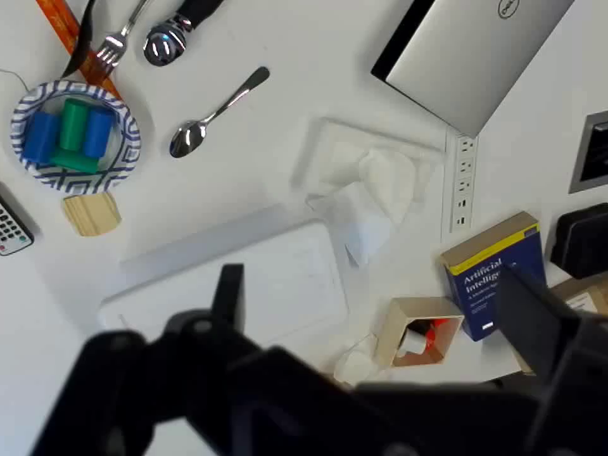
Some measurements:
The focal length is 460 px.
- distant one of the surface at (x=20, y=109), the surface at (x=531, y=330): surface at (x=20, y=109)
- estimated 3D distance, the surface at (x=497, y=109) to the surface at (x=589, y=324) (centimetres): 74.2
- measured distance the surface at (x=302, y=185) to the surface at (x=256, y=232) (centimetres): 10.8
- true distance the surface at (x=67, y=50) to the surface at (x=531, y=330) (centimetres): 58.7
- the surface at (x=497, y=109) depth (centimetres): 78.7
- depth to the surface at (x=67, y=50) (centimetres): 54.5
- the surface at (x=256, y=232) distance from lens (centimetres): 76.6
